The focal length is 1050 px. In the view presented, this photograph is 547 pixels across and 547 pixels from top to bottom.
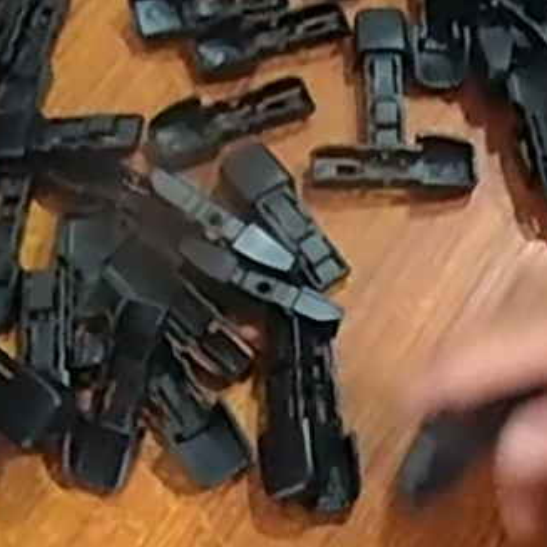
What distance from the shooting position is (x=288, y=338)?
0.961 ft

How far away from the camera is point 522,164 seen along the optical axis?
32.1cm

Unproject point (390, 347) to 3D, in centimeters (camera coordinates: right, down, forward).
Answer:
(3.4, 2.1, 30.3)

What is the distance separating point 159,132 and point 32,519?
0.398ft

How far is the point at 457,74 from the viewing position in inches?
13.45

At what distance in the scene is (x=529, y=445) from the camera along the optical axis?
0.742ft

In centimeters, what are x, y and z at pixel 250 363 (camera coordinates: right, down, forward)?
(-0.6, 2.6, 30.2)

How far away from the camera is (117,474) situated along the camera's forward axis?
0.288m

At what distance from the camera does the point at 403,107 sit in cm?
33.6

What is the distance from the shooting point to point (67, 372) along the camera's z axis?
29.5cm

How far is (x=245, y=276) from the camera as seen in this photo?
29.9 cm

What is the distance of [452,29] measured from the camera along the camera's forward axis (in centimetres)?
33.8

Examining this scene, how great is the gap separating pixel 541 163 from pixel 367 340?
0.256ft

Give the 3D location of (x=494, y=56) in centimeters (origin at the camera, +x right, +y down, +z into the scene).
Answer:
(6.9, -6.8, 32.4)

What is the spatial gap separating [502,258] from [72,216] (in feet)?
0.425
